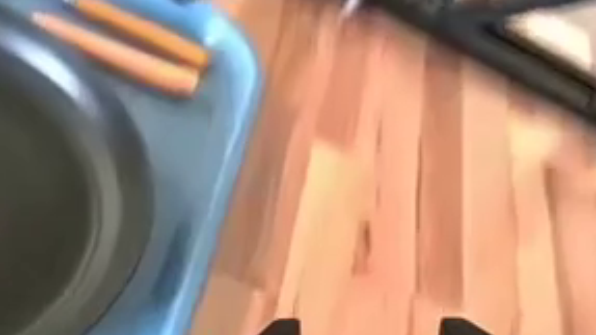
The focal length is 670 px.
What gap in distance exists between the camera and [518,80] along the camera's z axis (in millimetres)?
691

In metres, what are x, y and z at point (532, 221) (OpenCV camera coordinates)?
(0.200, 0.046, 0.564)

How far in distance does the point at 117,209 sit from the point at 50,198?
37 millimetres

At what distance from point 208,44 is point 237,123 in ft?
0.286

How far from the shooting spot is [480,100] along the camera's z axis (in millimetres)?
645

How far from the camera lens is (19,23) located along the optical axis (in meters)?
0.404

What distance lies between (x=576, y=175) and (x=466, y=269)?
216 millimetres

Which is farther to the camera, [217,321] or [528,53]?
[528,53]

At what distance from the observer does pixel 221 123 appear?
0.470 m

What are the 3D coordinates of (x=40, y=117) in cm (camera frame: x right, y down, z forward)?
(-14.9, -2.8, 39.8)

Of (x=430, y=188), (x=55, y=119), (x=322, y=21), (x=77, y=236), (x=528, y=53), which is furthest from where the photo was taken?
(x=528, y=53)

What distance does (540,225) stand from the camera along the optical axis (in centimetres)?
56.8

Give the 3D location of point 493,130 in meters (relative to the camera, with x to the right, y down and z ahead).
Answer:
(0.181, -0.034, 0.624)

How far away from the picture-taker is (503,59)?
0.680 metres

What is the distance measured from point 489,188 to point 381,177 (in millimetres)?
112

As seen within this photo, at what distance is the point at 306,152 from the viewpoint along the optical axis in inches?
19.52

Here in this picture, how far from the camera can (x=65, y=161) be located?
38.6 centimetres

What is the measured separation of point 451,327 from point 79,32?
405mm

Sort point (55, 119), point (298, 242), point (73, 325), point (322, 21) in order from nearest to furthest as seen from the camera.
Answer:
point (73, 325)
point (55, 119)
point (298, 242)
point (322, 21)

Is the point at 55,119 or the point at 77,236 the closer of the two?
the point at 77,236

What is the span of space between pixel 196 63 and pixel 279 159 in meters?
0.091

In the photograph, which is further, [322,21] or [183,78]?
[322,21]

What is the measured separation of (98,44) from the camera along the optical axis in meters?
0.454
